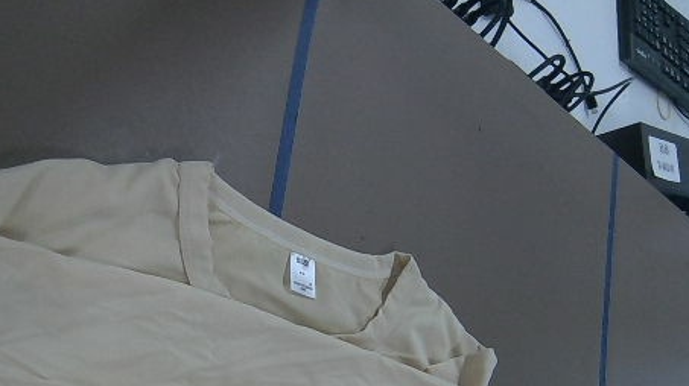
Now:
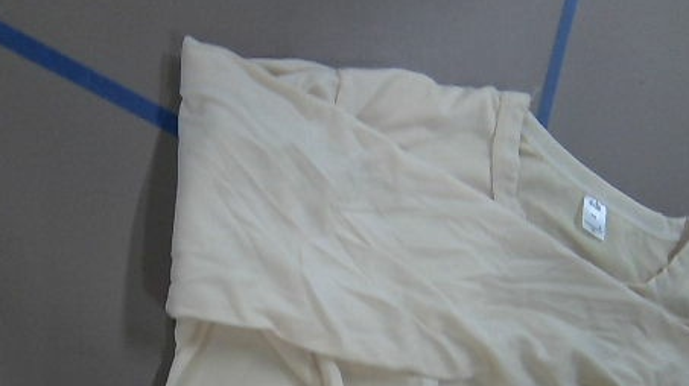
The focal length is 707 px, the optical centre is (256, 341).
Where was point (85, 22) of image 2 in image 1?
out of view
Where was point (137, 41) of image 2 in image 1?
out of view
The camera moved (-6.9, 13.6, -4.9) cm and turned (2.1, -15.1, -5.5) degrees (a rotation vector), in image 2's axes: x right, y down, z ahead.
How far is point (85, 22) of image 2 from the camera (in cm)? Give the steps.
Match in image 1: out of view, so can't triangulate
Depth ≈ 33.2 cm
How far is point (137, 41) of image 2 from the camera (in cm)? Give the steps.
Match in image 1: out of view, so can't triangulate
Depth ≈ 34.2 cm
